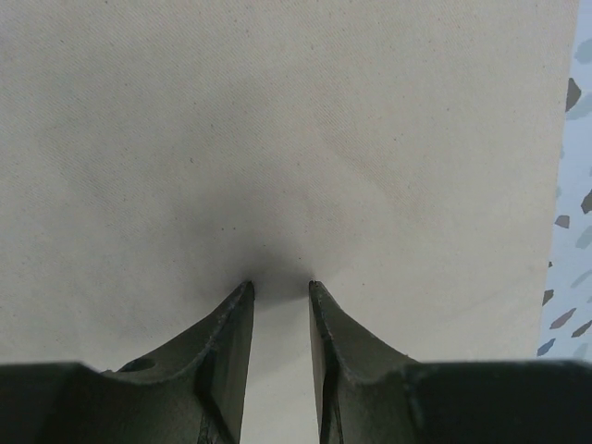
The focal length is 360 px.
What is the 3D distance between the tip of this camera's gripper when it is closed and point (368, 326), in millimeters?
51

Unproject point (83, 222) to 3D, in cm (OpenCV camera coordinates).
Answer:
(-7.0, -0.1, 11.4)

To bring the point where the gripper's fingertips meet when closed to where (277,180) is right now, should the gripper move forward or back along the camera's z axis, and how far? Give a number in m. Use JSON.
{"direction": "back", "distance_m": 0.024}

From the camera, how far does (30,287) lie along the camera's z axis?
0.121 m

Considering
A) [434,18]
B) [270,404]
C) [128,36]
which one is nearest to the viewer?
[128,36]

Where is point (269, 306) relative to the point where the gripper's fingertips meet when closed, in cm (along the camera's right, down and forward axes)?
(-0.5, 1.0, 0.4)

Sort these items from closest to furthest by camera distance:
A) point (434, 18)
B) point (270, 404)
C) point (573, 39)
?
1. point (434, 18)
2. point (573, 39)
3. point (270, 404)

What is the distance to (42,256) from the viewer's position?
0.116 meters

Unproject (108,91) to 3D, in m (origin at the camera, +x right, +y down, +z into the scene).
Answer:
(-0.053, -0.036, 0.097)

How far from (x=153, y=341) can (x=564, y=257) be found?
225mm

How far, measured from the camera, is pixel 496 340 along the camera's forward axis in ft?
0.676

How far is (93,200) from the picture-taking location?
112mm

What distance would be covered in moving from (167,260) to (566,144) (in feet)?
0.600

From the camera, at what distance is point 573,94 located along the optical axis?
0.154m

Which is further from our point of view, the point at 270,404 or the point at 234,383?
the point at 270,404

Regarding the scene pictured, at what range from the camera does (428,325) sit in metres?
0.182

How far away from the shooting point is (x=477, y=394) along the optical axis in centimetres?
3.2

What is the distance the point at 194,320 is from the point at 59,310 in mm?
48

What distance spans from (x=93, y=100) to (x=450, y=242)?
0.140 meters

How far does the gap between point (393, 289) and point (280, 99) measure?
9.8 cm

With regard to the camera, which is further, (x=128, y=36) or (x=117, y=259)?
(x=117, y=259)

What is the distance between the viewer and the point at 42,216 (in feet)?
0.361

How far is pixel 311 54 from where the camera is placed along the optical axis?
104mm

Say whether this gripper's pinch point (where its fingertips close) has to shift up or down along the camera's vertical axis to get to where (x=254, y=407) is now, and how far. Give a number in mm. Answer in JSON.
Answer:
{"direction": "down", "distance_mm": 69}

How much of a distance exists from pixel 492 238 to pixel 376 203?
0.064 metres

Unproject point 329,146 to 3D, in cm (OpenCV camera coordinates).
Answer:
(0.9, -2.6, 12.0)
